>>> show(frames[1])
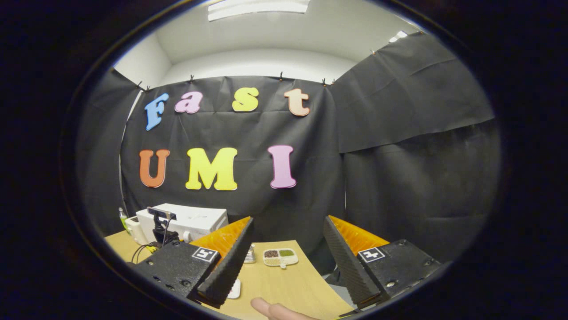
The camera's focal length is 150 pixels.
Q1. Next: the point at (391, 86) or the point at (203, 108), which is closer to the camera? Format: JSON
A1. {"value": "point at (391, 86)"}

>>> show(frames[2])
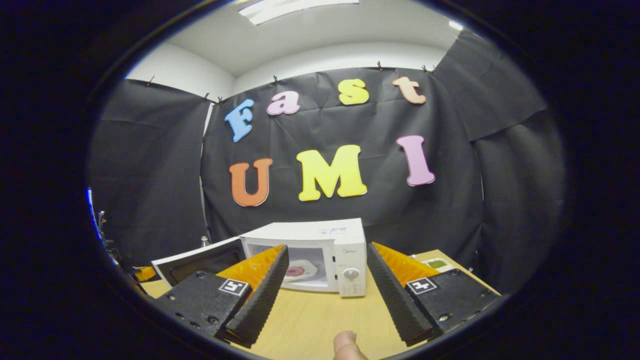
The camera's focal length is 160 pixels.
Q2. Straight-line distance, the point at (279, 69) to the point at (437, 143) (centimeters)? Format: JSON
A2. {"value_cm": 171.2}

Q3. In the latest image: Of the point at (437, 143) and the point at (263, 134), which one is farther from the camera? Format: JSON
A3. {"value": "point at (263, 134)"}

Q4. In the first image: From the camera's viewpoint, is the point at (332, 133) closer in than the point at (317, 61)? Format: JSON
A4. {"value": true}

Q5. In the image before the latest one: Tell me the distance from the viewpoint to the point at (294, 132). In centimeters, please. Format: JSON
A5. {"value_cm": 98.4}

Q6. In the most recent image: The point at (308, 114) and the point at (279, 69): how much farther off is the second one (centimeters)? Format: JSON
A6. {"value_cm": 40.6}

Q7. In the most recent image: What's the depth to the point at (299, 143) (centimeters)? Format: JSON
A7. {"value_cm": 88.6}

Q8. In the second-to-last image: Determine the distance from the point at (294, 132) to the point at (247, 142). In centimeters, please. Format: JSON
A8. {"value_cm": 33.7}

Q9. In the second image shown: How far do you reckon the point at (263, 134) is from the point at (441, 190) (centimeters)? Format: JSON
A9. {"value_cm": 109.8}

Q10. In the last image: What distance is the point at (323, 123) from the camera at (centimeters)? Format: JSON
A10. {"value_cm": 87.9}

